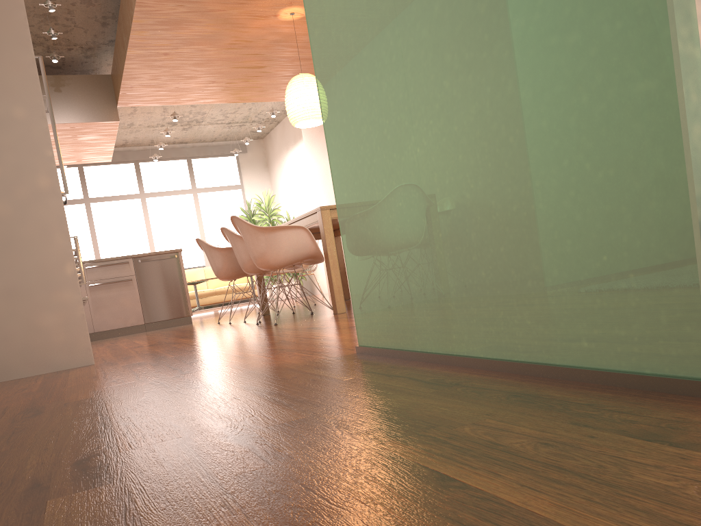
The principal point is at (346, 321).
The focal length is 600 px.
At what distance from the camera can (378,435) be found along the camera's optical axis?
104 cm

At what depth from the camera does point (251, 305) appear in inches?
436

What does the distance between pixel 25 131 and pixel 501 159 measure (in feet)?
10.1

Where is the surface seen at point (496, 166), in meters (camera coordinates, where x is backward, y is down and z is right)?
(-1.32, -0.34, 0.33)

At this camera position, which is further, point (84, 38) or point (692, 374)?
point (84, 38)

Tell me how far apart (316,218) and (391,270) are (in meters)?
2.88

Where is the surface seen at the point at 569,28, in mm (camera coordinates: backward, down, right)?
(-1077, -522, 398)

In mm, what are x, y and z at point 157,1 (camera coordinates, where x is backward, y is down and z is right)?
(-5066, -2687, -1583)

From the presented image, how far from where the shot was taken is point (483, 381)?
53.0 inches

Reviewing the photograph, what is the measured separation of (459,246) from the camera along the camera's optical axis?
149 centimetres

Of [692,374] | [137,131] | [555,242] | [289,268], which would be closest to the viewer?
[692,374]

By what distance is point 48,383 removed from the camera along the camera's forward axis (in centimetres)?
284

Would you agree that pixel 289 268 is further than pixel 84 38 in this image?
No

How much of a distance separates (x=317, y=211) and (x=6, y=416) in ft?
9.60

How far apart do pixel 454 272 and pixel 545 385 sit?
425mm

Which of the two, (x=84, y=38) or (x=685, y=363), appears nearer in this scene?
(x=685, y=363)

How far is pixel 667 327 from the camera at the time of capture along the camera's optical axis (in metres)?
1.00

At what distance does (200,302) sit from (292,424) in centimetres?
957

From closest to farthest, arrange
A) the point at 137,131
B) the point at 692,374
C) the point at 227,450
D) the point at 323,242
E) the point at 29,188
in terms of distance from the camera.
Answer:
the point at 692,374 → the point at 227,450 → the point at 29,188 → the point at 323,242 → the point at 137,131

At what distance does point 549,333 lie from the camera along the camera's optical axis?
1.26 metres

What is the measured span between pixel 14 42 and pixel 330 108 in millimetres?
2410

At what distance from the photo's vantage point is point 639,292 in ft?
3.41

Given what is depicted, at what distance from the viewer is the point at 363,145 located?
6.06ft
